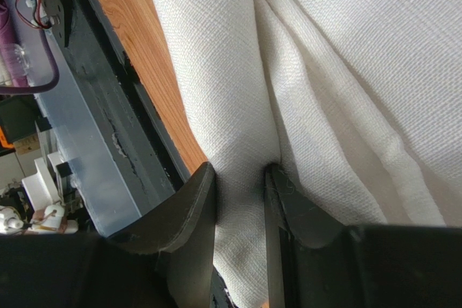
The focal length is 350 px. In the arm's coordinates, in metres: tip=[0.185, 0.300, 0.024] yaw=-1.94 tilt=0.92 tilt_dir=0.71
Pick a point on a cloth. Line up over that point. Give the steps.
Cloth: pixel (380, 55)
Where the gripper would land: (264, 156)
Offset right in the image ≈ 0.048 m
Offset up in the image ≈ 0.057 m
Image right, in the arm's axes = (cos(yaw), sin(yaw)) = (cos(-1.94), sin(-1.94)) = (-0.361, -0.933)
Image up, in the arm's axes = (-sin(yaw), cos(yaw)) = (0.933, -0.361)
Move = offset right · image right + offset up · image up = 0.048 · (-0.361, -0.933) + 0.057 · (0.933, -0.361) = (0.036, -0.065) m
Target = tip + move = (0.185, 0.300) + (0.036, -0.065) = (0.221, 0.235) m
Distance to move = √(0.036² + (-0.065)²) = 0.074 m
Lined up before moving (within 0.02 m)? 0.074 ≥ 0.02, so no
